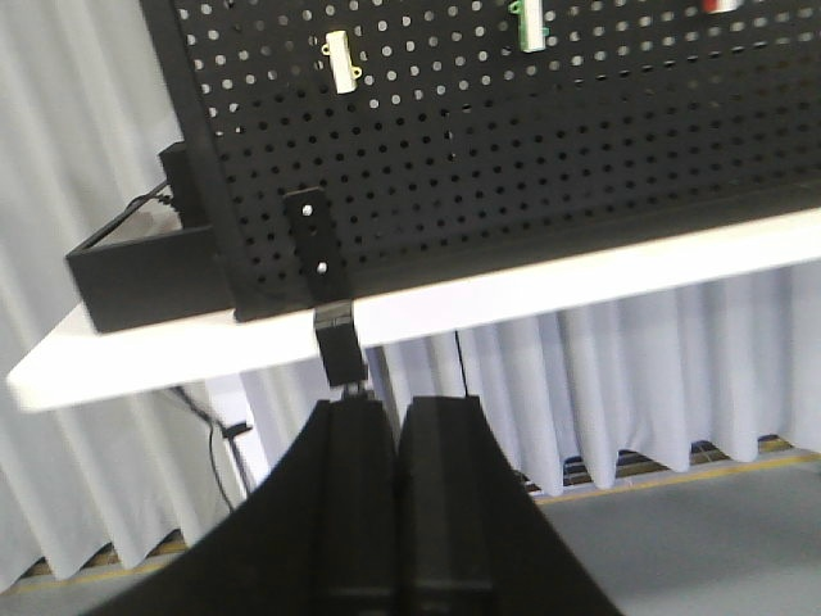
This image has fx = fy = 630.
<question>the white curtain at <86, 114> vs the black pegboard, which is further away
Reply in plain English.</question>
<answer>The more distant is the white curtain.</answer>
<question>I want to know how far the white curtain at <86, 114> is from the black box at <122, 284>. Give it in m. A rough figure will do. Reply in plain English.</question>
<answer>Roughly 0.81 m.</answer>
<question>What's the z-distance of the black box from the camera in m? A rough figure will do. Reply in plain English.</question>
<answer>0.52 m or so.</answer>
